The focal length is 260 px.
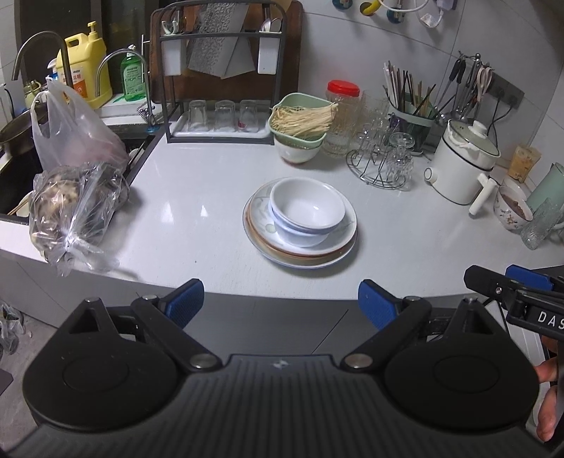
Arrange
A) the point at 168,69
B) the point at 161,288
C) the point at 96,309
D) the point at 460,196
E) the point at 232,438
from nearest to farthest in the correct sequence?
the point at 232,438
the point at 96,309
the point at 161,288
the point at 168,69
the point at 460,196

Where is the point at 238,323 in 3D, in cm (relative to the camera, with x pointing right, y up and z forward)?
(-7.9, -18.6, 45.2)

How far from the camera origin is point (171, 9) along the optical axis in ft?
1.403

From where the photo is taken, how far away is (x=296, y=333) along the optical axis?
478 mm

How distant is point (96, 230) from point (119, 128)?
51.7 centimetres

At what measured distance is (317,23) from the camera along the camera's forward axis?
576 mm

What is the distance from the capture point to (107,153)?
54.2 cm

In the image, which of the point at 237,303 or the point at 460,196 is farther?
the point at 460,196

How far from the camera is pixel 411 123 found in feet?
2.211

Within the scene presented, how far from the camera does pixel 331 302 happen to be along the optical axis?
1.341 ft

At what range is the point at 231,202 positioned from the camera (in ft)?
1.728

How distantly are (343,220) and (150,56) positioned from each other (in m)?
0.678

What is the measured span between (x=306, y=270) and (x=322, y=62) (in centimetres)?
59.3

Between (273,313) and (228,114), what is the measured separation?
21.03 inches

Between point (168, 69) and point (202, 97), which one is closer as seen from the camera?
point (168, 69)

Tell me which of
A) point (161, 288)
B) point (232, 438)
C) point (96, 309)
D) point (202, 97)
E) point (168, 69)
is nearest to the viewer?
point (232, 438)

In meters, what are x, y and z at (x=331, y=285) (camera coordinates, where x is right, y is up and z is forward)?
(0.082, -0.104, 0.420)

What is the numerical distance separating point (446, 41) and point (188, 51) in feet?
2.481

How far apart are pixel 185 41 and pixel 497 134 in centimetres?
114.8

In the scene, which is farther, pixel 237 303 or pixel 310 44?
pixel 310 44

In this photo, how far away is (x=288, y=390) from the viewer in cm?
4.9

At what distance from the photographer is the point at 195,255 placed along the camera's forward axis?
43.0 centimetres

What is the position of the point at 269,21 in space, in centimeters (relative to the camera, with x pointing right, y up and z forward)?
(-2.7, 44.3, 46.1)
